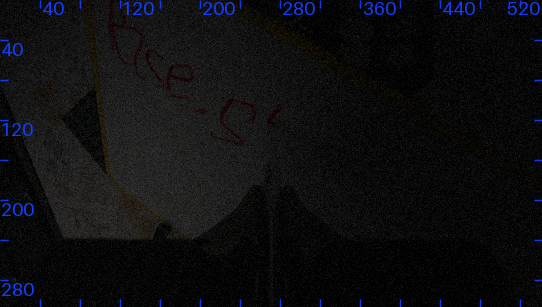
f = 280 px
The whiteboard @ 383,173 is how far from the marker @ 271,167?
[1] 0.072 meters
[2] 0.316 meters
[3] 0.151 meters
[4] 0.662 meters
1
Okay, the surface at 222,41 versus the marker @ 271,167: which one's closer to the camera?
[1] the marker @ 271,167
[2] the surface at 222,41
1
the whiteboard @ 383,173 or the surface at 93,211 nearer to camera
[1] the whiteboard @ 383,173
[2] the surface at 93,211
1
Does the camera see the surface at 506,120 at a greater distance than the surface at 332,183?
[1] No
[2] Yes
2
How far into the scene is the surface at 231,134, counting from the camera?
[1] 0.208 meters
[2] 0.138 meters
1
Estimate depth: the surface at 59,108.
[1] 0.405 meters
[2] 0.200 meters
1
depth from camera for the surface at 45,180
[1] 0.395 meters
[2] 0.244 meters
1
